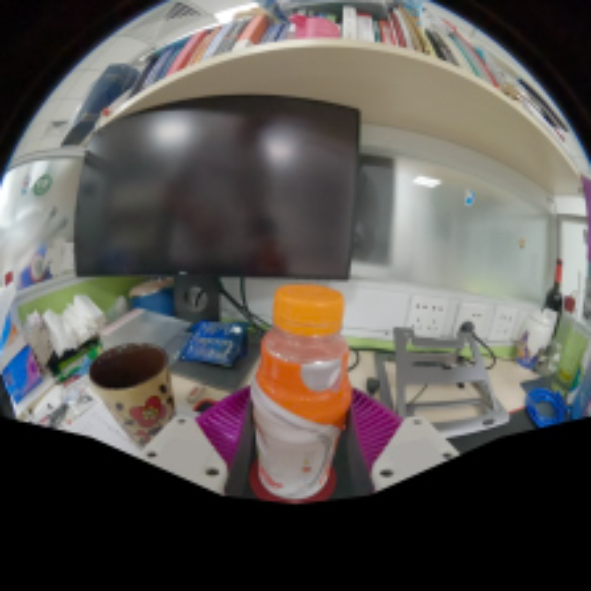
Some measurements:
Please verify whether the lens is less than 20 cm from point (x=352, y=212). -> no
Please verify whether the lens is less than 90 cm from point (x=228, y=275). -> yes
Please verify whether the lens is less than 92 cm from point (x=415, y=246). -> yes
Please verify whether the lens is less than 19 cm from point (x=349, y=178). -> no
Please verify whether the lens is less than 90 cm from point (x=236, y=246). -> yes
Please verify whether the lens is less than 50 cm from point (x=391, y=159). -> yes
